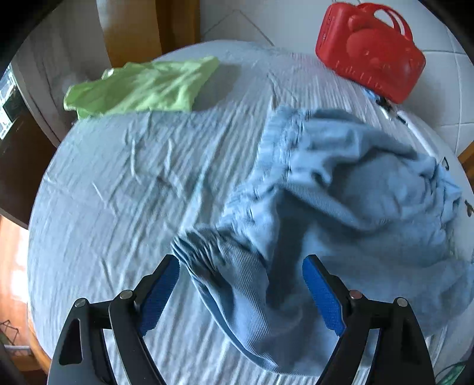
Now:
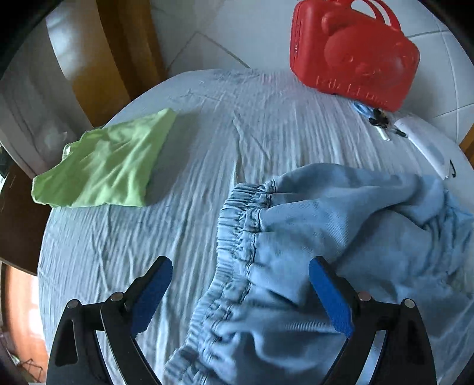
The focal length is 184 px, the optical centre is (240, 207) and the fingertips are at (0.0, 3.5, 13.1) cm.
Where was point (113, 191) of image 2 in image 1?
[161, 98]
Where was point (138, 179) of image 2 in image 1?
[189, 91]
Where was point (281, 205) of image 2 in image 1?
[316, 122]
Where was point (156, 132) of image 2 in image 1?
[205, 67]
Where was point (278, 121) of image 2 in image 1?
[304, 84]
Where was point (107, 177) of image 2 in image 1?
[156, 88]
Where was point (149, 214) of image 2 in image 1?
[195, 117]
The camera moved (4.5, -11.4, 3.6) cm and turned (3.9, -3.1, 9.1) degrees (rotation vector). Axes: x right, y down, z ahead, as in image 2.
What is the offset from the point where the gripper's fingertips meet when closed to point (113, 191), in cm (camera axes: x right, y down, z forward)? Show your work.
Same point in image 1: (161, 98)
Lens distortion: too large to triangulate
Depth by eye ≈ 21.6 cm
Right of the camera ≈ -18.1 cm
Down from the camera ≈ -2.3 cm
From the fingertips = (right, down, depth) − fingertips = (-18.1, -2.3, 21.6) − (0.0, 3.5, 13.1) = (-18.1, -5.8, 8.5) cm
Would the fingertips close on that exact spot? no
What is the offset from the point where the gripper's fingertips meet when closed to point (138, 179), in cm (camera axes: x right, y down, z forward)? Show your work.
Same point in image 1: (189, 91)
Lens distortion: too large to triangulate
Depth by eye ≈ 22.1 cm
Right of the camera ≈ -14.0 cm
Down from the camera ≈ -3.9 cm
From the fingertips = (right, down, depth) − fingertips = (-14.0, -3.9, 22.1) − (0.0, 3.5, 13.1) = (-14.0, -7.4, 9.0) cm
Would the fingertips close on that exact spot? no
